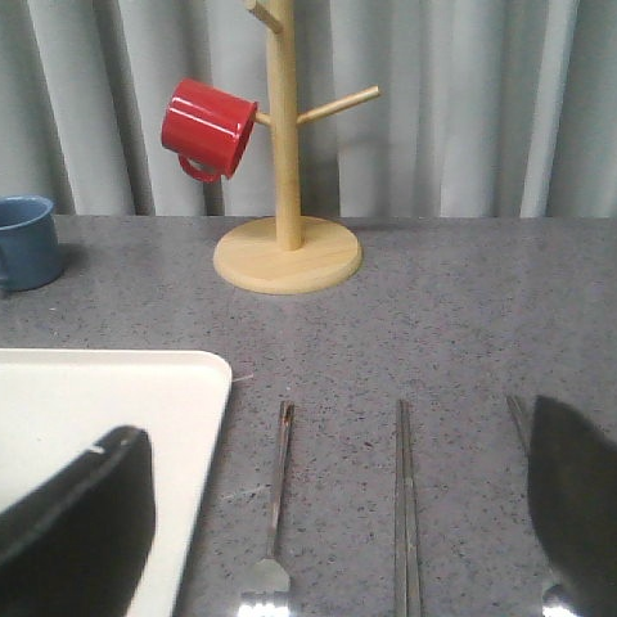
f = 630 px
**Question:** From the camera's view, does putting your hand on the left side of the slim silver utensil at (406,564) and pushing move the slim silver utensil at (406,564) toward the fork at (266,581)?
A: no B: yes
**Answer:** A: no

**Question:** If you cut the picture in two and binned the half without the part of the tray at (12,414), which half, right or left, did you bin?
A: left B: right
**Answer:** B: right

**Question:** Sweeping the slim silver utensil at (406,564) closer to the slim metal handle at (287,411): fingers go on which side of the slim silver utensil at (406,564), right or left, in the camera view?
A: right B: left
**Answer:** A: right

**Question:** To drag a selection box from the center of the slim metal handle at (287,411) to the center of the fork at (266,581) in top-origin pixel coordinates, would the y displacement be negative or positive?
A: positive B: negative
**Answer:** A: positive

